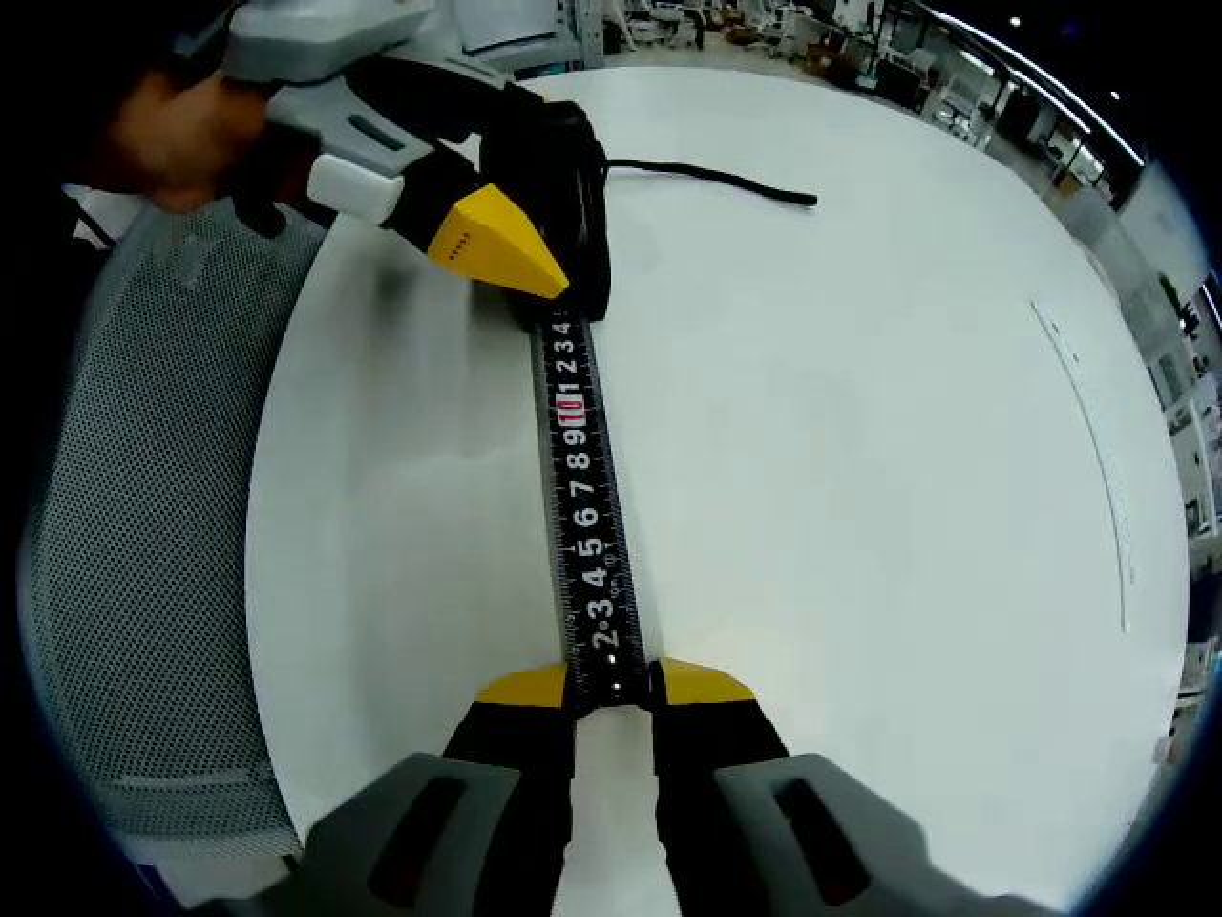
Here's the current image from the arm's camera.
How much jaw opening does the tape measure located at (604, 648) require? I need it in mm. 23 mm
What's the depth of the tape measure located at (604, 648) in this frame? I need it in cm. 11.2 cm
